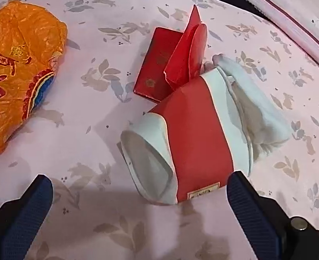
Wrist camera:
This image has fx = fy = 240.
How far from the camera would you say the crumpled white tissue @ (255,107) is? Reply in plain English. Answer: It's 15.7 cm away.
Camera-to-point (52,109) range? Reply in plain English. Answer: Around 17.1 cm.
Estimate how far from the lens point (299,183) is. Reply in plain English. Answer: The camera is 20.6 cm from point (299,183).
Which is the far one, point (275,135) or point (291,169)? Reply in plain English. Answer: It would be point (291,169).
How far away from the viewer does point (116,138) sit? Reply in plain English. Answer: I'd say 17.7 cm.
